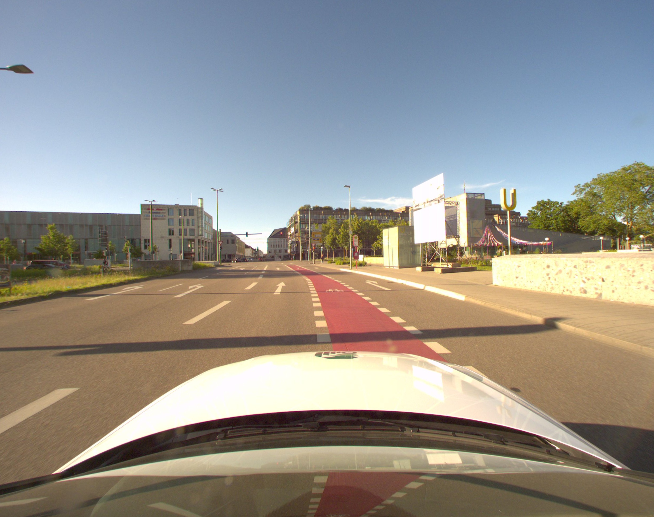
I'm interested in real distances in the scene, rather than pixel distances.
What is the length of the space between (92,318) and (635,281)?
1431 centimetres

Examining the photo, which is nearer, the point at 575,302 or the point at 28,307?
the point at 575,302

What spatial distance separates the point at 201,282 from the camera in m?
15.1

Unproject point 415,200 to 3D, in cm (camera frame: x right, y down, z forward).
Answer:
(741, -475, 2112)

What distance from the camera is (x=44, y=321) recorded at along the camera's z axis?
6142mm

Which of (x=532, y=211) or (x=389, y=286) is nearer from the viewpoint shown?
(x=389, y=286)

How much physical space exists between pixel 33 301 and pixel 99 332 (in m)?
6.45

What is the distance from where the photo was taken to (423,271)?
2014 centimetres

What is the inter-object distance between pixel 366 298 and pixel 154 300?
7.35 metres

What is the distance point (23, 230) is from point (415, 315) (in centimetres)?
12135

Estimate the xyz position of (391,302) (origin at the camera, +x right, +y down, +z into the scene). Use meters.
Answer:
(2.08, 1.40, 8.21)

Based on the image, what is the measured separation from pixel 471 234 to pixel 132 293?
55.7 meters

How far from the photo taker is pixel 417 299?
8.74 metres

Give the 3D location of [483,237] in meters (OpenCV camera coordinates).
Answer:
(32.41, -4.41, 52.04)

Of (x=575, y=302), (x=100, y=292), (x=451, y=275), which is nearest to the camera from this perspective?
(x=575, y=302)

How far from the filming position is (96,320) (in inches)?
246

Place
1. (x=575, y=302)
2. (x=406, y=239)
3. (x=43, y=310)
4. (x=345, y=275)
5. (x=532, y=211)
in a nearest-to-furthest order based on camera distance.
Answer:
(x=575, y=302), (x=43, y=310), (x=345, y=275), (x=406, y=239), (x=532, y=211)

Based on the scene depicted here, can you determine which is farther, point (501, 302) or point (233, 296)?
point (233, 296)

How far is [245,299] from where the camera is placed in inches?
353

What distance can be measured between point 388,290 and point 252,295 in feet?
18.2

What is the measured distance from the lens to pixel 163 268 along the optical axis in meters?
23.0

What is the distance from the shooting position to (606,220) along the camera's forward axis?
196 feet

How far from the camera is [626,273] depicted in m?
7.08
